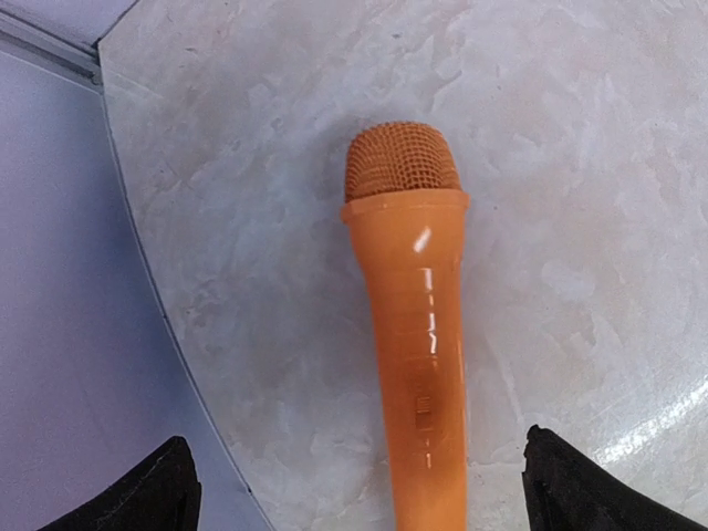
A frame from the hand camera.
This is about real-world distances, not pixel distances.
Input: Any idea how far the spot at [18, 237] is from the spot at [492, 243]?
Output: That's roughly 274 millimetres.
Input: What is the distance between the camera and the spot at [248, 240]?
Output: About 201 millimetres from the camera.
Input: How far away from the viewer does the spot at [492, 243] sit?
Output: I'd estimate 163 millimetres.
Input: Determine whether the spot at [381, 295] is located at a distance greater than 260 millimetres from the camera.
Output: no
Input: Give the depth of the spot at [249, 243] relative to the camera.
Output: I'd estimate 201 millimetres.
Input: How far is the spot at [18, 237] from me, looking through this camera?
Output: Its depth is about 182 millimetres.
Input: How far does the camera sit from the spot at [205, 40]?
Output: Around 222 millimetres.
